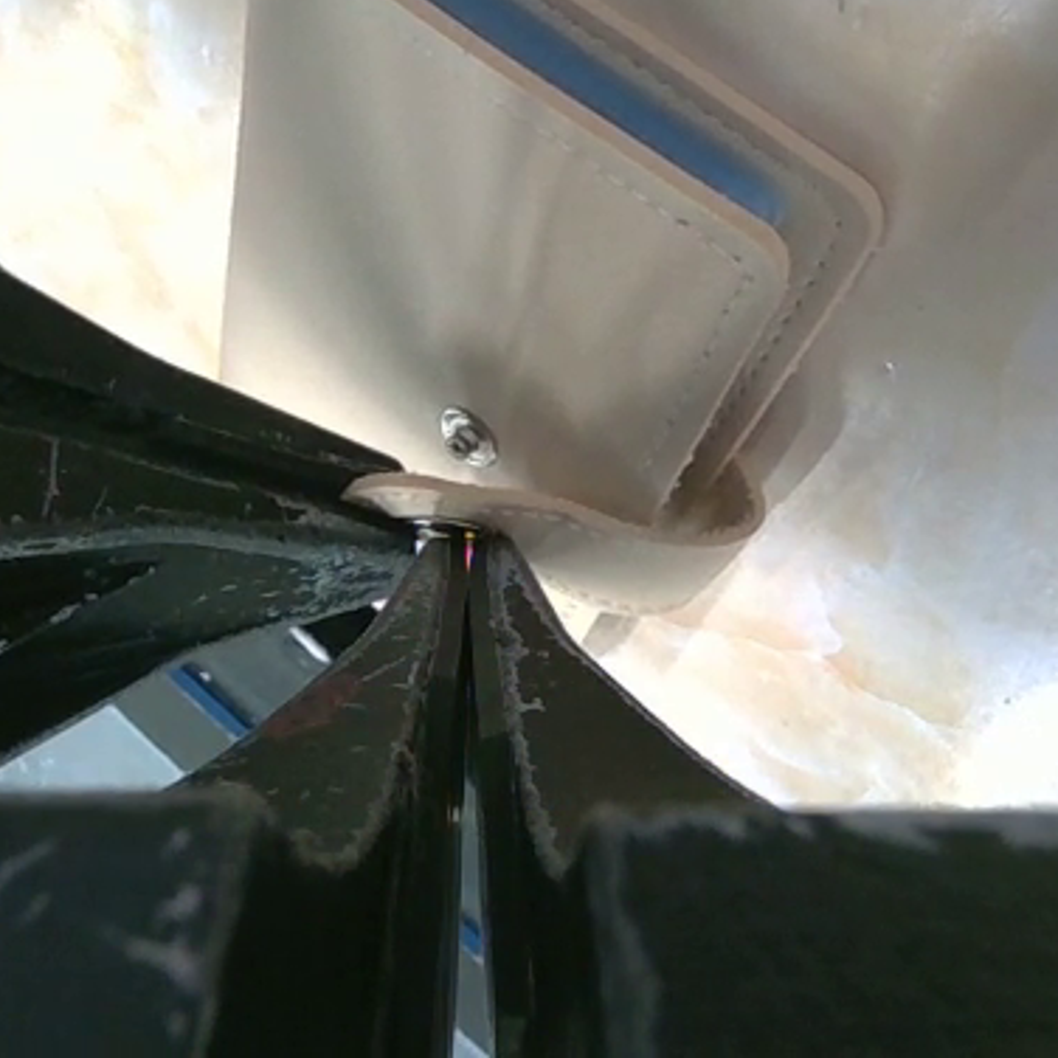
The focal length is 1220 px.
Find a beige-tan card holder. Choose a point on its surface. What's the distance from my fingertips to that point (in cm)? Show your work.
Where the fingertips would meet: pixel (472, 559), depth: about 14.9 cm
Beige-tan card holder: pixel (550, 249), depth: about 12.2 cm
Ahead = object depth - fingertip depth = 12.2 - 14.9 = -2.7 cm
Right of the fingertips: about 0.9 cm
Down from the fingertips: about -3.5 cm
Straight-line distance = sqrt(ahead^2 + right^2 + down^2) = sqrt((-2.7)^2 + 0.9^2 + (-3.5)^2) = 4.5 cm
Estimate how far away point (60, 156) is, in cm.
22.2
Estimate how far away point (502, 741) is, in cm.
8.5
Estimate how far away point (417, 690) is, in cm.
9.4
